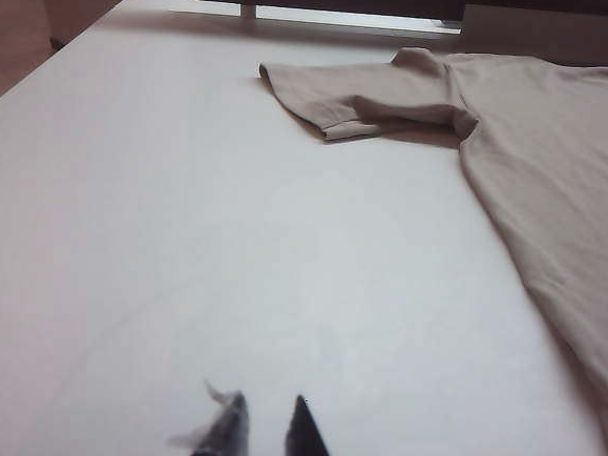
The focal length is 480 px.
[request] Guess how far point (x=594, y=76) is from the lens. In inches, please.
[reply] 23.6 in
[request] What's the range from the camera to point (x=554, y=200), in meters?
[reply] 0.372 m
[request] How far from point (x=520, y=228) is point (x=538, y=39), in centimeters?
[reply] 48.0 cm
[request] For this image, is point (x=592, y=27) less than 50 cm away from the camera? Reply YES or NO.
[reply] NO
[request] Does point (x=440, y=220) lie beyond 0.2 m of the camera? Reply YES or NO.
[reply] YES
